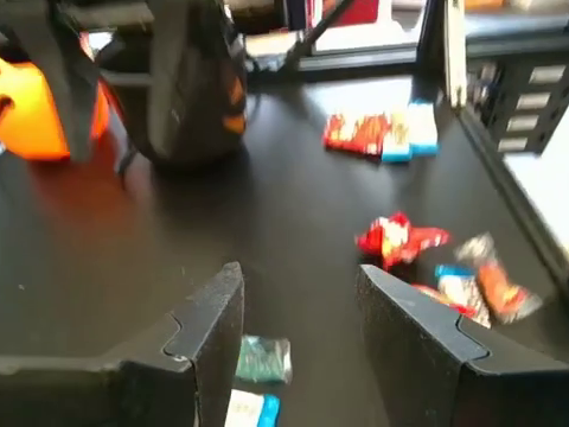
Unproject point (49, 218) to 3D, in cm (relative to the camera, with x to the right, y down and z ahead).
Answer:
(-27.7, 0.6, 42.9)

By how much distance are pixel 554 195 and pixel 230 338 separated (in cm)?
176.9

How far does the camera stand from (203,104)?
38.9 cm

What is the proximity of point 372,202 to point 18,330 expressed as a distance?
368mm

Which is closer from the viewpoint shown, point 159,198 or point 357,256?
point 357,256

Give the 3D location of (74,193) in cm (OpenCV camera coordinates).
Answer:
(-26.2, -2.4, 45.6)

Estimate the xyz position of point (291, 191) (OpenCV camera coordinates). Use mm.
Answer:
(6, -25, 436)

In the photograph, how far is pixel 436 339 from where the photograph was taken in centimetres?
6.5

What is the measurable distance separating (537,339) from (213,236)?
0.289 m

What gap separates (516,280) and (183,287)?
11.54 inches

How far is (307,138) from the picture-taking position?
0.505 metres

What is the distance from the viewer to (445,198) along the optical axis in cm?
41.5

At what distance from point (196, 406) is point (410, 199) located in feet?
1.266

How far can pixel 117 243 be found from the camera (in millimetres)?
397

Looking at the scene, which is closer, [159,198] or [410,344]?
[410,344]

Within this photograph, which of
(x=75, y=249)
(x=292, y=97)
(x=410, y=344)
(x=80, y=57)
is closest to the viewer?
(x=410, y=344)

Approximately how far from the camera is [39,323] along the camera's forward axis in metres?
0.335

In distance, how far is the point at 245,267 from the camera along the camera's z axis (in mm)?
366

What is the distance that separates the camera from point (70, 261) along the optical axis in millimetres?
384

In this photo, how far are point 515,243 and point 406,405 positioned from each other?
0.350 metres

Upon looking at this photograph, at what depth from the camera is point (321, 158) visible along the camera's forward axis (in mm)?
473

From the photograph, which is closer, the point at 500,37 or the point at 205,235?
the point at 205,235

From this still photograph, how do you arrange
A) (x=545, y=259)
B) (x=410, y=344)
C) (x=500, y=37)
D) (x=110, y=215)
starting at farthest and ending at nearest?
(x=500, y=37) → (x=110, y=215) → (x=545, y=259) → (x=410, y=344)
